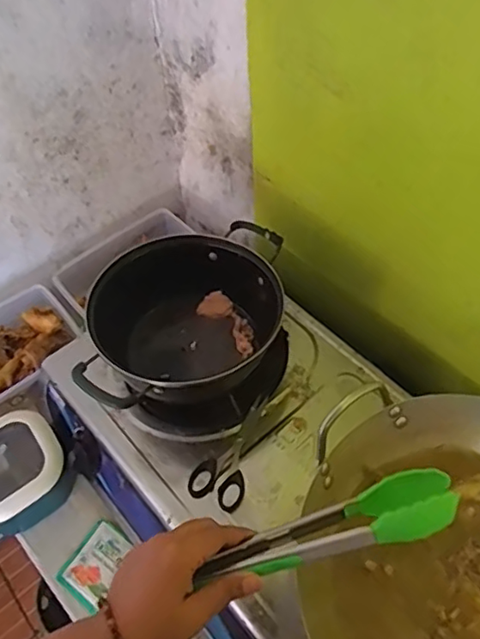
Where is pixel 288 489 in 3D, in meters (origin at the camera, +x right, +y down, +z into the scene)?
(0.055, 0.193, 0.675)

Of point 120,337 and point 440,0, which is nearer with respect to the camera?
point 440,0

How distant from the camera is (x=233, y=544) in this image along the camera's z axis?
479 millimetres

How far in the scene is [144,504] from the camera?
2.325 ft

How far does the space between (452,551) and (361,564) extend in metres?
0.09

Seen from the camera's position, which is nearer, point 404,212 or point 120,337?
point 404,212

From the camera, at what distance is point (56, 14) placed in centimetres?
72.0

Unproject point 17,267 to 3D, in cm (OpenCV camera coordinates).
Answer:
(-35.9, -8.4, 93.2)

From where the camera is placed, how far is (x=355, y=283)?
815 millimetres

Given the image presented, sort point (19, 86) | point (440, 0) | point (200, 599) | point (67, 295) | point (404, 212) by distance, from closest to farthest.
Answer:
1. point (200, 599)
2. point (440, 0)
3. point (404, 212)
4. point (19, 86)
5. point (67, 295)

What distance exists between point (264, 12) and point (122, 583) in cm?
58.7

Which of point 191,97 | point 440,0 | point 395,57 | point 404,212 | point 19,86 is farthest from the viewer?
point 191,97

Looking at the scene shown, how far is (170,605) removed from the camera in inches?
16.93

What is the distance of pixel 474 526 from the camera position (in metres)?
0.62

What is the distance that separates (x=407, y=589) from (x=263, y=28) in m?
0.60

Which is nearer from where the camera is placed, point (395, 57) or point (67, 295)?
point (395, 57)

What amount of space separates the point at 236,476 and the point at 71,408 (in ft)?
0.81

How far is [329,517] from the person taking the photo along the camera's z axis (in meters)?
0.49

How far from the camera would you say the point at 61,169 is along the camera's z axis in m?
0.88

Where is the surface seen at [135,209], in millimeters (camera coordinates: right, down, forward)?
(-186, -195, 1030)

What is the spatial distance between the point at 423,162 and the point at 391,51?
4.67 inches

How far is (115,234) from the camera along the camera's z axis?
992mm

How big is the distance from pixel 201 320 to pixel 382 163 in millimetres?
313
